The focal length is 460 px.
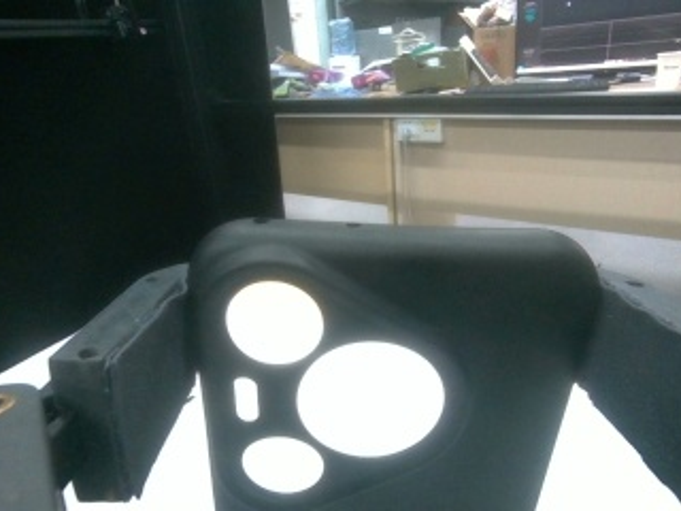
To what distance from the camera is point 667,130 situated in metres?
1.273

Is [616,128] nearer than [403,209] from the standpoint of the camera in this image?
Yes

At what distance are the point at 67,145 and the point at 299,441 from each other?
4.411 ft

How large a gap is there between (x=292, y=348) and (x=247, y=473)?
30 mm

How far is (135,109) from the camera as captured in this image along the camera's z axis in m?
1.348

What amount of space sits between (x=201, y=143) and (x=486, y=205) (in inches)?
39.06

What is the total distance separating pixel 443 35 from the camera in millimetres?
4545

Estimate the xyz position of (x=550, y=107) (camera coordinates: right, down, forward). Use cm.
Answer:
(44.7, -31.6, 98.1)

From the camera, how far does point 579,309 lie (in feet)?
0.293

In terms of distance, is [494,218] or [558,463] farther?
[494,218]

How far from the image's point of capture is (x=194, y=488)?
12.68 inches

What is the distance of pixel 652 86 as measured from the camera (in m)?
1.298

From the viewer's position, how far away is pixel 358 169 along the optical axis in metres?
1.840

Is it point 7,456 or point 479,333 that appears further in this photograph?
point 479,333

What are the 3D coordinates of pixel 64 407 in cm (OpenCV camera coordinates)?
(-4.2, 2.3, 7.0)

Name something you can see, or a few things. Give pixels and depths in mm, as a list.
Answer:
- black phone case [392,360]: 89 mm

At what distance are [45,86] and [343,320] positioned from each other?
52.97 inches

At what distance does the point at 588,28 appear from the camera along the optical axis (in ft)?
5.025
